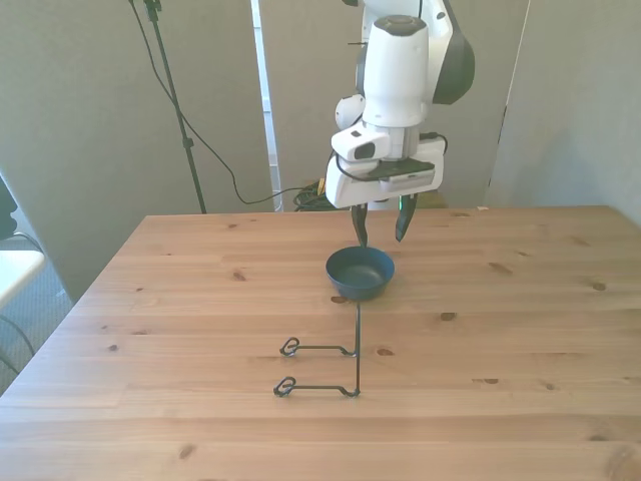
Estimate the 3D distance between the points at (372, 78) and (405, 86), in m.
0.05
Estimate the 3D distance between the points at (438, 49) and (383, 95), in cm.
13.3
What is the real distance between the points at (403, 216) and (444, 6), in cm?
35.1
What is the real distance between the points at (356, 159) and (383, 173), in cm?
6.8
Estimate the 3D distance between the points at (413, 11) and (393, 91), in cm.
27.7
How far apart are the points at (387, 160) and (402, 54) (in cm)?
14.7
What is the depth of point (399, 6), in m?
0.70
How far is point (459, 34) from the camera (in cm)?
60.6
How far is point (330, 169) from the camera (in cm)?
59.5
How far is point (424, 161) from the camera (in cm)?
62.7
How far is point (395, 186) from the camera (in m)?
0.63
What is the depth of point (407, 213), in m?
0.68
